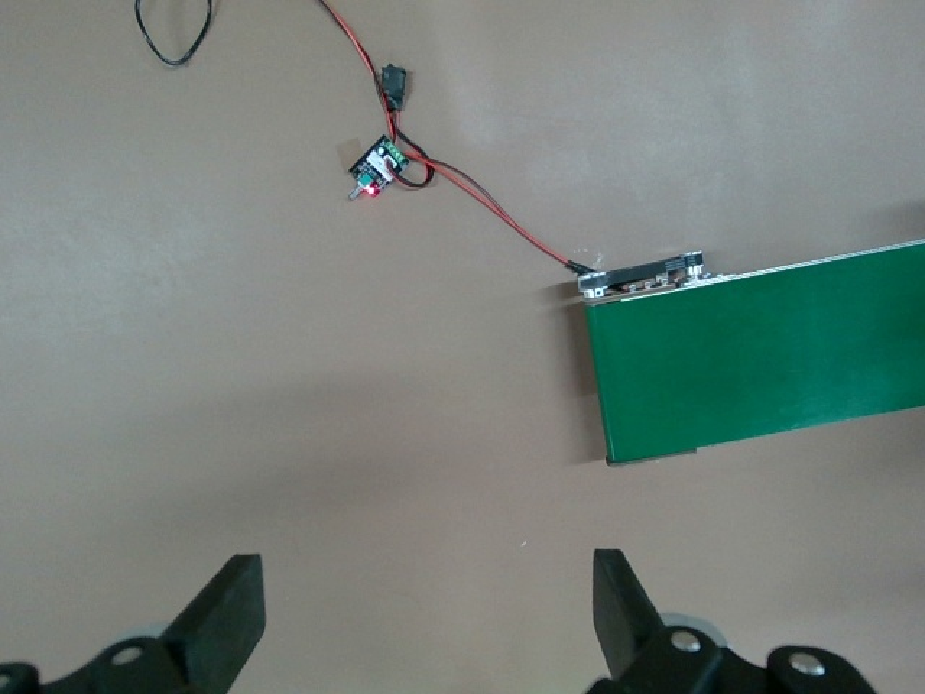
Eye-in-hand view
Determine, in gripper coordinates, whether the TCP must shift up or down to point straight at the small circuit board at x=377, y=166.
Move up.

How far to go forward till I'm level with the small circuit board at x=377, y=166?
38.7 cm along the approach axis.

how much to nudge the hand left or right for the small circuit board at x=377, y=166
Around 7.5 cm left.

